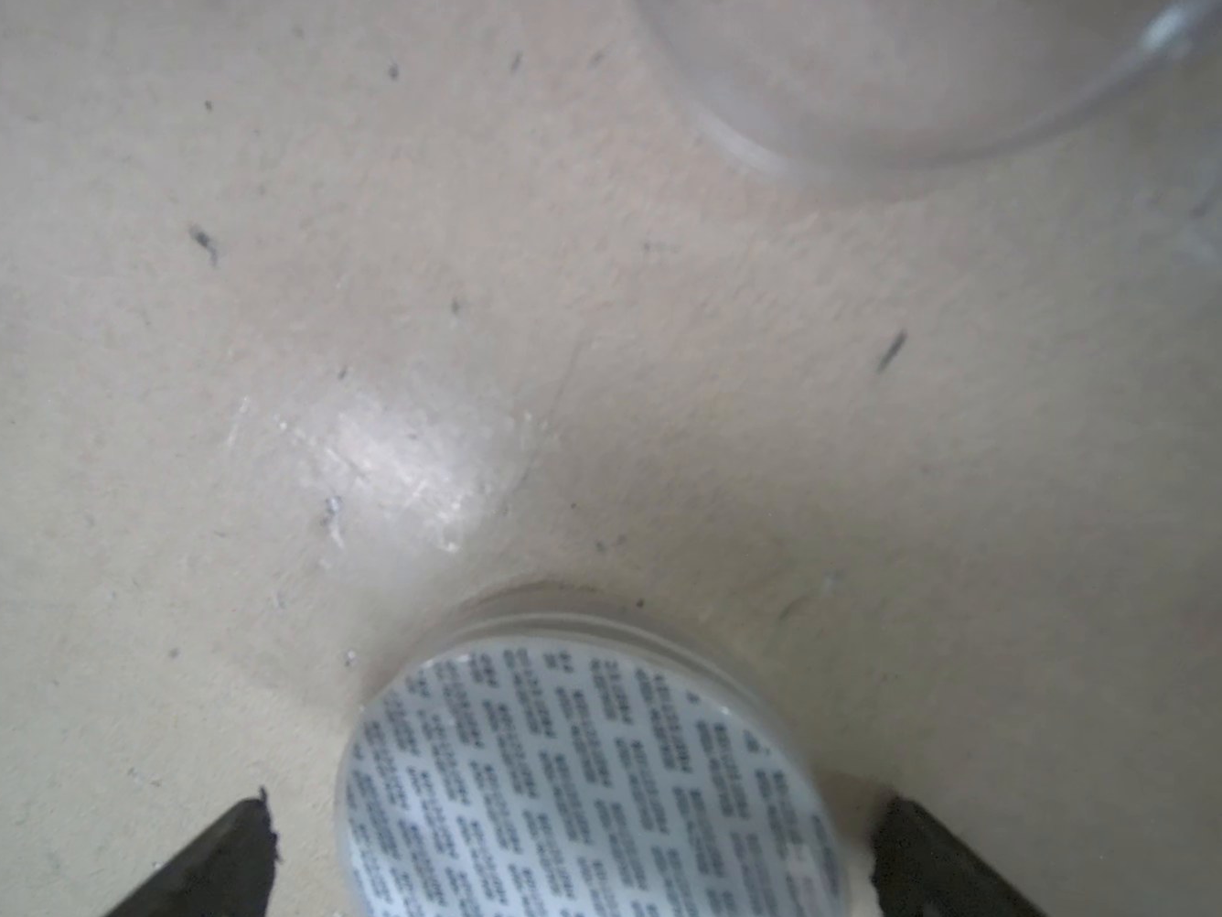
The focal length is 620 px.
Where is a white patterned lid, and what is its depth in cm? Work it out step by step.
Pixel: (596, 866)
Opposite edges: (342, 843), (835, 843)
Size in pixels = 835 - 342 = 493 px
Physical size ≈ 8.0 cm
Depth = focal length · physical size / size in pixels = 620 · 8.0 / 493 = 10.1 cm
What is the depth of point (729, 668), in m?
0.093
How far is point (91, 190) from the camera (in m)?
0.096
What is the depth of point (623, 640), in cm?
8.9
